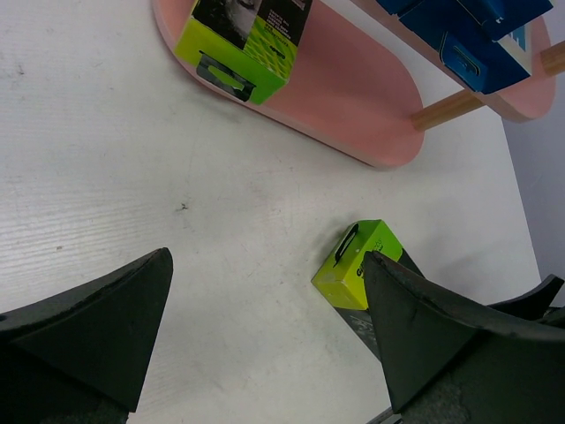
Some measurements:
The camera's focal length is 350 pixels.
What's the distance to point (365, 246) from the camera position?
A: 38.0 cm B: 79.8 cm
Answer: A
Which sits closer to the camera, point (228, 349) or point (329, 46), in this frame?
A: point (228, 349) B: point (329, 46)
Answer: A
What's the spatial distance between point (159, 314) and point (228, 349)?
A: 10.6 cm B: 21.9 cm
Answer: B
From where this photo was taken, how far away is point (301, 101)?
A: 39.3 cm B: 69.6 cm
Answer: A
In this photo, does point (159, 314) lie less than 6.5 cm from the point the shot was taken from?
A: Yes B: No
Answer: B
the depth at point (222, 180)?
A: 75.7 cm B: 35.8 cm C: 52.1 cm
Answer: B
